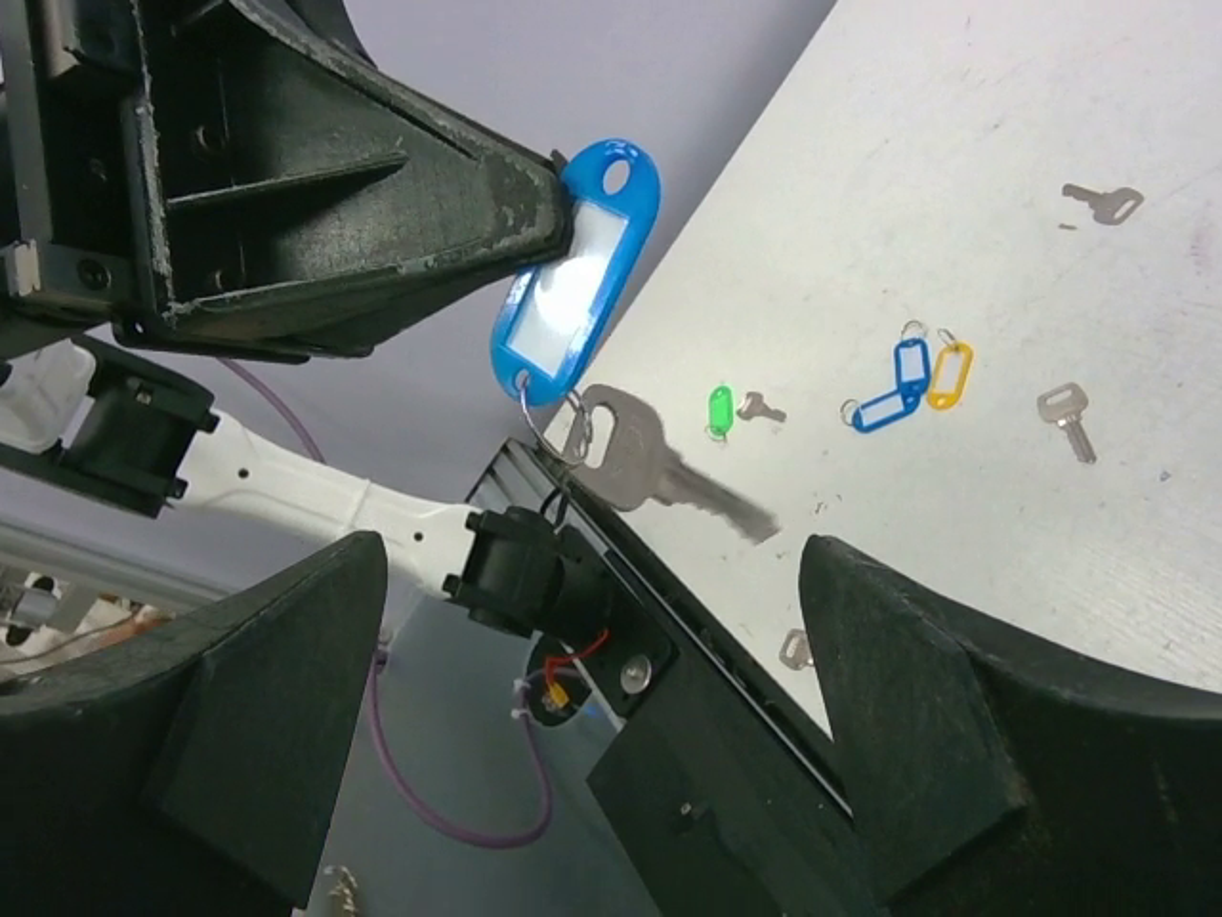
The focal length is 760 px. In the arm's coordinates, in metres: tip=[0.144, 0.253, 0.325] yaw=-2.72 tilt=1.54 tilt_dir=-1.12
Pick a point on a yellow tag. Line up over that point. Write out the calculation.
Yellow tag: at (951, 367)
Going straight down, the gripper lands at: (1120, 813)
Gap right in the picture ≈ 0.003 m
Gap up in the picture ≈ 0.270 m
Picture right, in the arm's axes = (cos(yaw), sin(yaw)) = (cos(-2.72), sin(-2.72)) = (-0.912, -0.409)
Picture up, in the arm's axes = (-sin(yaw), cos(yaw)) = (0.409, -0.912)
Move = gap right × picture right + gap up × picture up = 0.003 × (-0.912, -0.409) + 0.270 × (0.409, -0.912) = (0.108, -0.247) m
Goal = tip + move = (0.144, 0.253) + (0.108, -0.247) = (0.252, 0.006) m
Distance to move = √(0.108² + (-0.247)²) = 0.270 m
Lined up already (within 0.02 m)? 0.270 ≥ 0.02, so no
